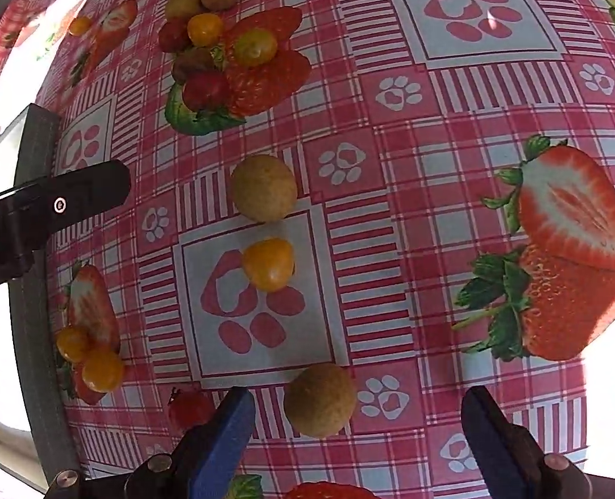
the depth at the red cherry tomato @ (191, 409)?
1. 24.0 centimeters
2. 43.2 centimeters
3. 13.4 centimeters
3. 13.4 centimeters
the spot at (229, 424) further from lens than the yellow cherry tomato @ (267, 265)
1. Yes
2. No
2. No
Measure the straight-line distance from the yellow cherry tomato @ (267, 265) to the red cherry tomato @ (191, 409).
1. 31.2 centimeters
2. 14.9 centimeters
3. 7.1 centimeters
3. 7.1 centimeters
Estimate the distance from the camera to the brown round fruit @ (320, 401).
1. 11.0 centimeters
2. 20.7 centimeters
1. 11.0 centimeters
